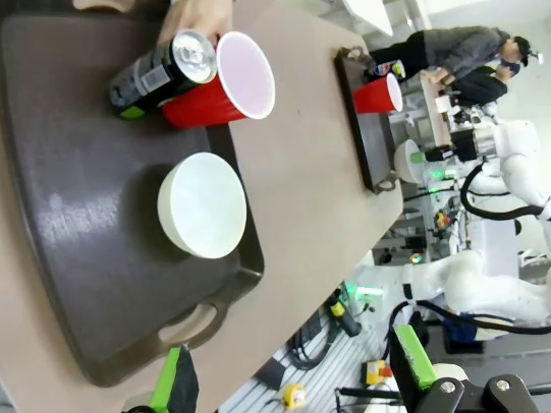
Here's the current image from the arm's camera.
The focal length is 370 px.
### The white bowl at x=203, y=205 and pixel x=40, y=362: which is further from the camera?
the white bowl at x=203, y=205

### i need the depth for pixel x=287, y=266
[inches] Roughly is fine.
23 inches

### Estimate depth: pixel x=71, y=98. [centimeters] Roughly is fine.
31 centimeters

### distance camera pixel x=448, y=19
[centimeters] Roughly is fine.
360 centimeters

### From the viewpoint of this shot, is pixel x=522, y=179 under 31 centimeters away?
no

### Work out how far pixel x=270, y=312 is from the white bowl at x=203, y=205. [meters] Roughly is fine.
0.23 meters

